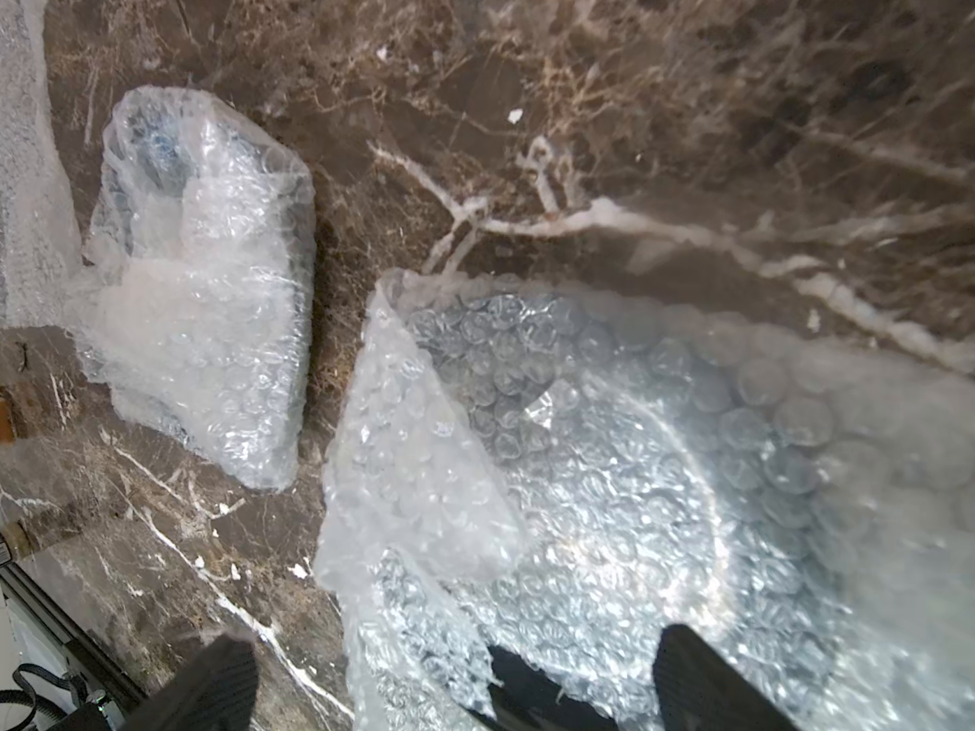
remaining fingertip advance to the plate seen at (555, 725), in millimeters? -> 31
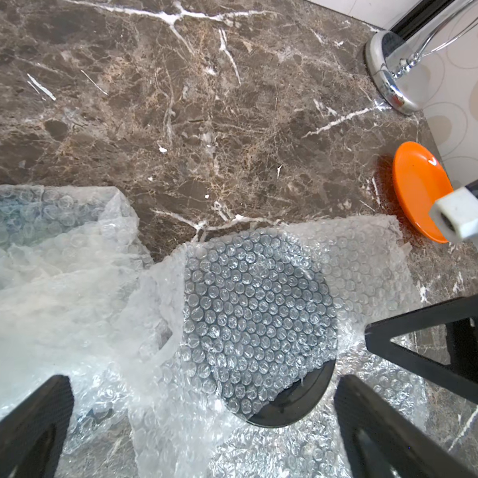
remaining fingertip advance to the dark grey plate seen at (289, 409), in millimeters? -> 70
